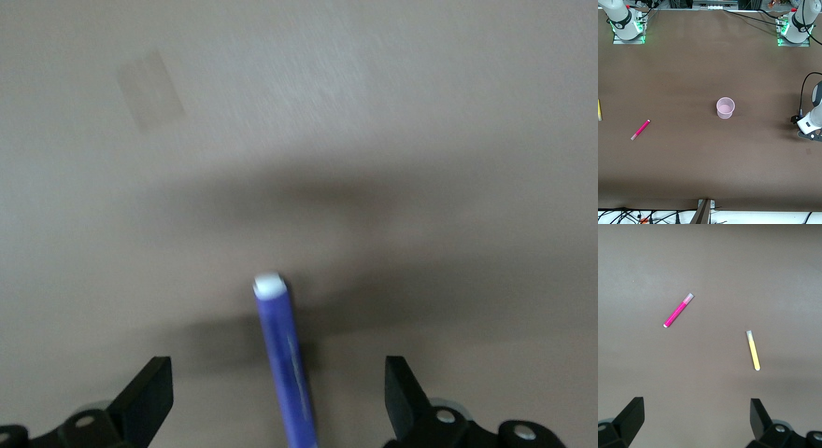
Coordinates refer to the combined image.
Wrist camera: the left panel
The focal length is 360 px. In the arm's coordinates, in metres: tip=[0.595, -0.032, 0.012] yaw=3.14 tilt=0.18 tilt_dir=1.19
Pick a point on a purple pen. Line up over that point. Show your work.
Purple pen: at (285, 359)
Where the gripper would land: (282, 349)
Gap right in the image ≈ 0.001 m
Gap up in the image ≈ -0.006 m
Image right, in the arm's axes = (cos(yaw), sin(yaw)) = (cos(3.14), sin(3.14)) = (-1.000, 0.002)
Image up, in the arm's axes = (-sin(yaw), cos(yaw)) = (-0.002, -1.000)
Move = gap right × image right + gap up × image up = 0.001 × (-1.000, 0.002) + (-0.006) × (-0.002, -1.000) = (-0.001, 0.006) m
Target = tip + move = (0.595, -0.032) + (-0.001, 0.006) = (0.594, -0.026) m
Length of the move = √((-0.001)² + 0.006²) = 0.006 m
Lined up before moving (within 0.02 m)? 0.006 < 0.02, so yes
